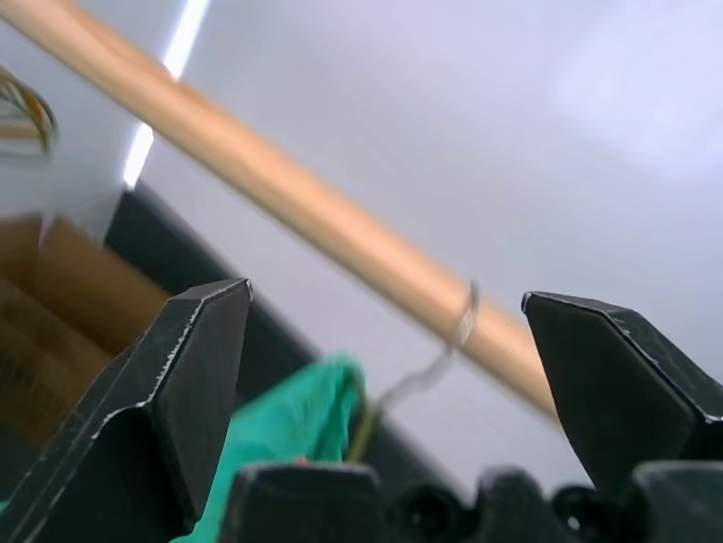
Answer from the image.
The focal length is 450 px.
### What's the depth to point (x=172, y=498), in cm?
6.7 centimetres

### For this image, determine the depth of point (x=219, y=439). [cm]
8.0 centimetres

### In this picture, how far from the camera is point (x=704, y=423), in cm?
6.0 centimetres

